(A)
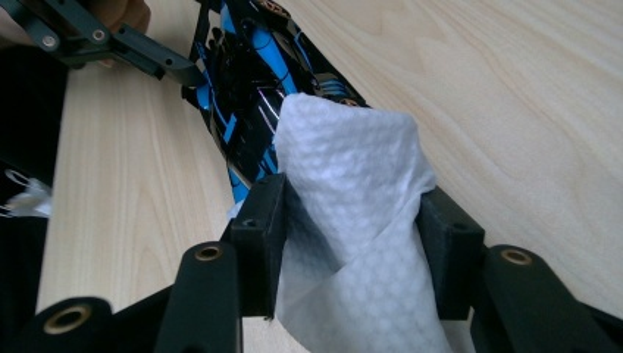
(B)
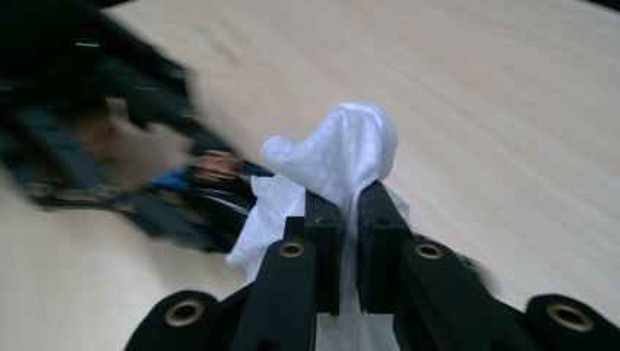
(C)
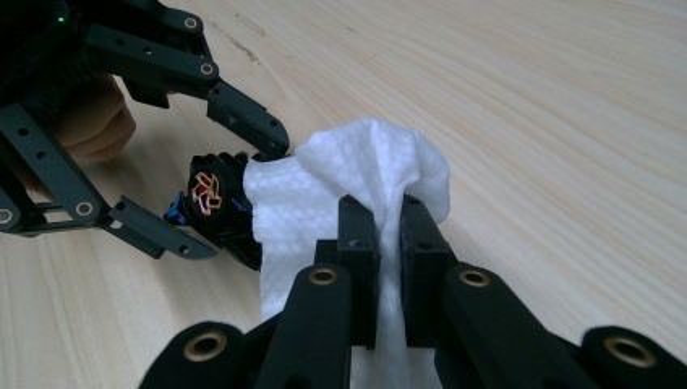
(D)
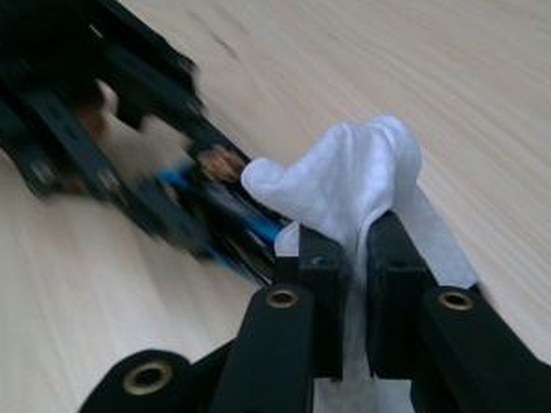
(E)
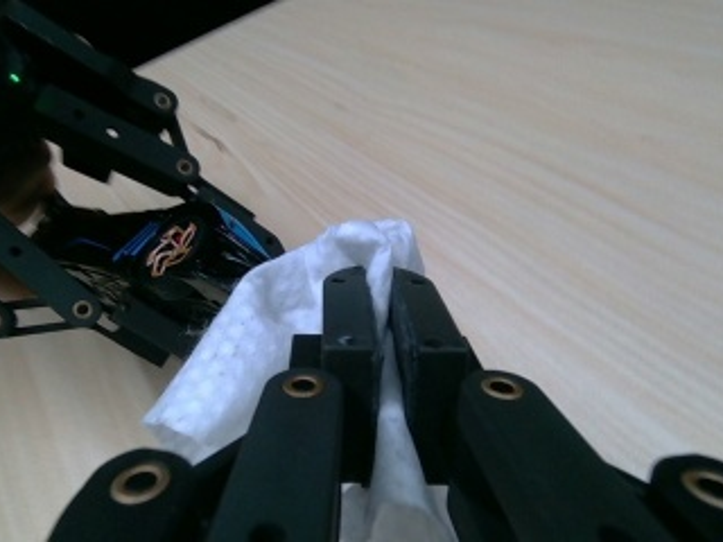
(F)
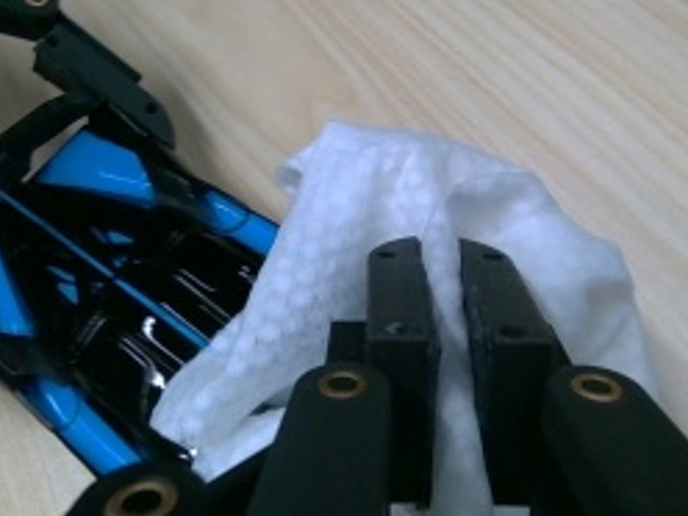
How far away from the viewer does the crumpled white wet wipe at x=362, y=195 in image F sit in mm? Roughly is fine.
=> 93
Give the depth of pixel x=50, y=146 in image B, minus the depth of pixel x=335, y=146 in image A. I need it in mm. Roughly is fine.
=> 43
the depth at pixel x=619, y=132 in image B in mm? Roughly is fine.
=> 220
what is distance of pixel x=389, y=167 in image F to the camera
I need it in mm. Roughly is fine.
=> 93
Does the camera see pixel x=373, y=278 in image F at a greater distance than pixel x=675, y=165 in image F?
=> No.
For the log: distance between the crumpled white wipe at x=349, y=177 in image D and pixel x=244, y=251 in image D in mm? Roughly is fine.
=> 91
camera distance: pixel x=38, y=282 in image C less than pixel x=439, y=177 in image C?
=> No.
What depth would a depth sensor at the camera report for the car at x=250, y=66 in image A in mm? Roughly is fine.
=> 138
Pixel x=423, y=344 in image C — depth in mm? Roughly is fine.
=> 76
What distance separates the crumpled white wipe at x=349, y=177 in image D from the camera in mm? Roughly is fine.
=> 96
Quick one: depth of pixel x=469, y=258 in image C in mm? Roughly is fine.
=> 167
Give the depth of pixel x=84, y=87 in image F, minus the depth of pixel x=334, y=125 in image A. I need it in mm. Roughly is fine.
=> 67
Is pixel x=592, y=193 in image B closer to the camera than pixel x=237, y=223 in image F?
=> No.
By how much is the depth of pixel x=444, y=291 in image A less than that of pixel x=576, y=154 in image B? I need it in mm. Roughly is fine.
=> 141
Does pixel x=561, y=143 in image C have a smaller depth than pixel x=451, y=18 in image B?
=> Yes.
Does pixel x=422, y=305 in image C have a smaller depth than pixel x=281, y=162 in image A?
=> Yes.
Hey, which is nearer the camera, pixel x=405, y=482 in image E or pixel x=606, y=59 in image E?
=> pixel x=405, y=482 in image E
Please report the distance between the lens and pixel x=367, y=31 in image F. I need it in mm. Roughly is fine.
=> 191
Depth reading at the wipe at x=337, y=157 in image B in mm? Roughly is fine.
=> 96
